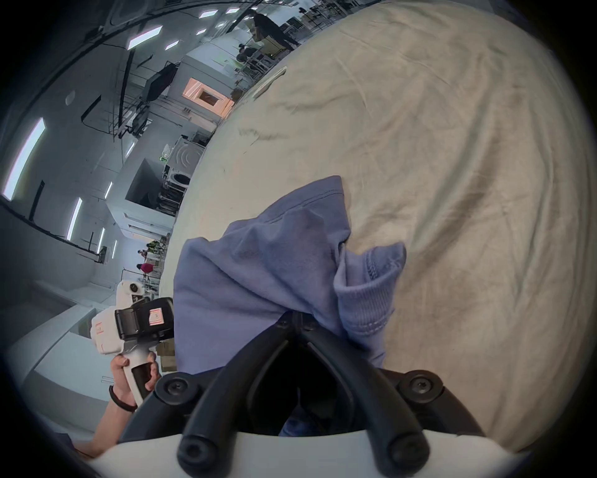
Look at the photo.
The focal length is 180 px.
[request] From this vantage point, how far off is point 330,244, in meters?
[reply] 0.107 meters
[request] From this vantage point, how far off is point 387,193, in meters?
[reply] 0.092 meters
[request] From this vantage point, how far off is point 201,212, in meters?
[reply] 0.399 meters
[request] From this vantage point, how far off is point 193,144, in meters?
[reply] 2.256 meters
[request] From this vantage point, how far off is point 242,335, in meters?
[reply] 0.118 meters
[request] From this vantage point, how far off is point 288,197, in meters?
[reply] 0.143 meters
